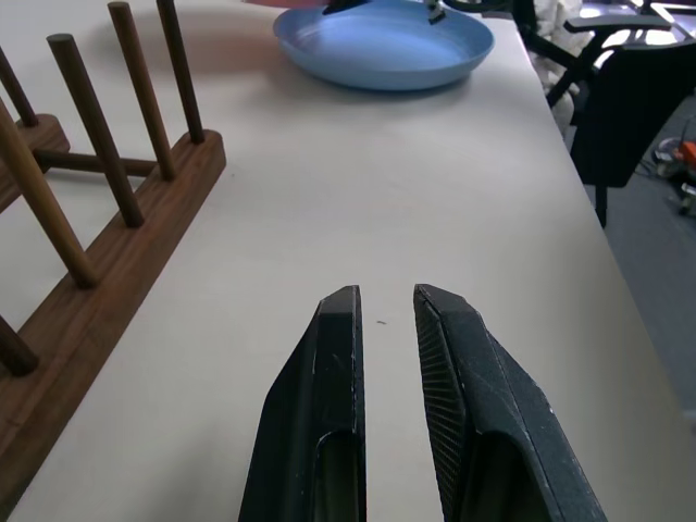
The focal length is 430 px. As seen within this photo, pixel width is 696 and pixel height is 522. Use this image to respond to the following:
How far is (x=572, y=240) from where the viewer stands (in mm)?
234

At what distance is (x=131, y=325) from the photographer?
182 mm

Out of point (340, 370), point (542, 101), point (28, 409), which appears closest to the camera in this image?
point (340, 370)

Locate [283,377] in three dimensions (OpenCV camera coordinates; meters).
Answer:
(-0.011, 0.019, 0.070)

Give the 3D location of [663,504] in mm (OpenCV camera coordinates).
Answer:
(105, 81, 142)

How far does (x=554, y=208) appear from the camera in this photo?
0.254 m

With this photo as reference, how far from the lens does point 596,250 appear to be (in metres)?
0.228

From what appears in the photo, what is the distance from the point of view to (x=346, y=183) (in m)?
0.261

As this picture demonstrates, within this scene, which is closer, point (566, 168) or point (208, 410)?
point (208, 410)

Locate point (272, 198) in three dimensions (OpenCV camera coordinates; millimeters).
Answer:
(-44, -37, 248)

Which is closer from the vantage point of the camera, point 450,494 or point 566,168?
point 450,494

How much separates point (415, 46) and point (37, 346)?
40.9cm

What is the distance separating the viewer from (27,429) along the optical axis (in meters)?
0.130

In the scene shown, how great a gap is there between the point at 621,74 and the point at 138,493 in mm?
1105

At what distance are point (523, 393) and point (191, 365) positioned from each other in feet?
0.459

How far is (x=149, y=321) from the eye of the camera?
7.26 inches

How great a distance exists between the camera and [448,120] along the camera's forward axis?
324 mm

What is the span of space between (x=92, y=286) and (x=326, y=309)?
0.127 meters

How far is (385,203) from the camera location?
248 millimetres

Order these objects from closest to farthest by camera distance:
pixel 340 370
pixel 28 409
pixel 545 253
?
pixel 340 370 → pixel 28 409 → pixel 545 253

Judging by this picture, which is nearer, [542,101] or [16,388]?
[16,388]

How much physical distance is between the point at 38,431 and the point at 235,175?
0.169 m

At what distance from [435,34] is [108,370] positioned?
0.437m
